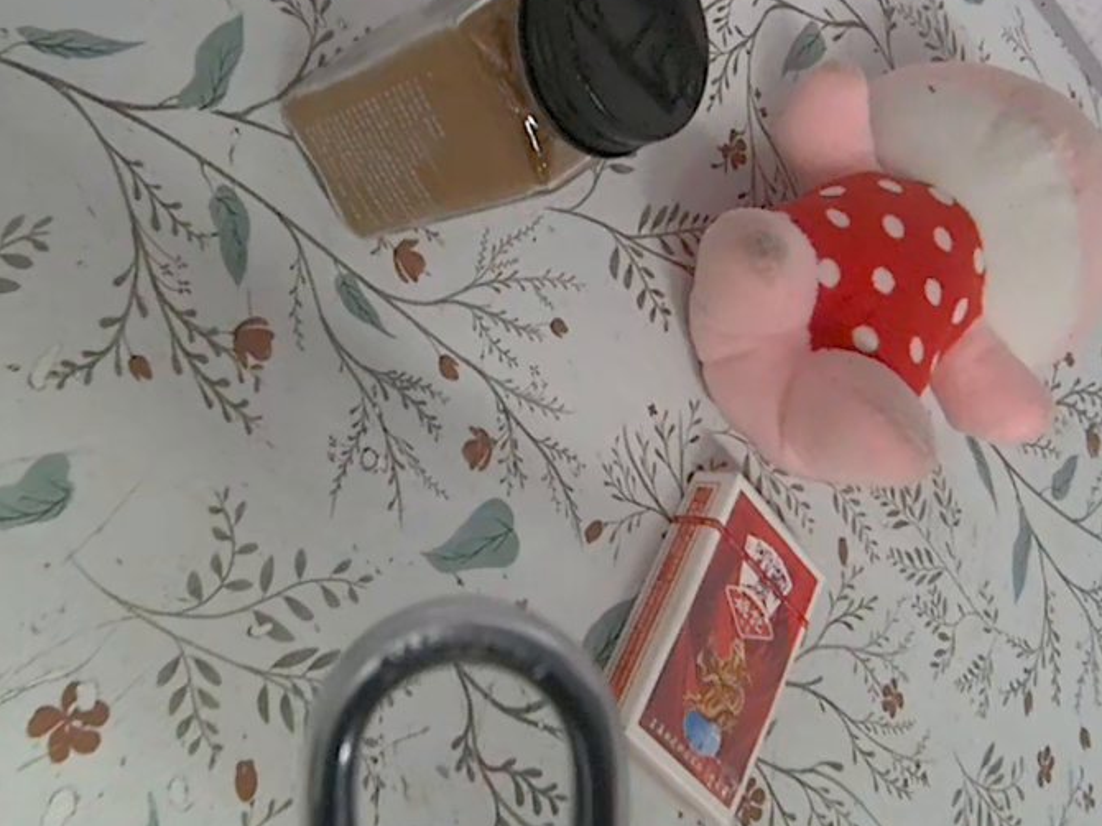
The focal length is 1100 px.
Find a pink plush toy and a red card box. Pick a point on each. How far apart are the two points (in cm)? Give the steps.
Pink plush toy: at (930, 272), depth ≈ 35.5 cm
Red card box: at (721, 622), depth ≈ 35.4 cm
Difference across the image ≈ 12.5 cm
Depth difference = 35.5 − 35.4 = 0.1 cm
Straight-line distance = √(difference across the image² + depth difference²) = √(12.5² + 0.1²) = 12.5 cm
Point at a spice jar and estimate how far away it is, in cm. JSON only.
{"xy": [545, 66], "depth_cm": 21.8}
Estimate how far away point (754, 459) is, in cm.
39.8
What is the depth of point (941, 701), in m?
0.46
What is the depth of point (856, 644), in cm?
42.8
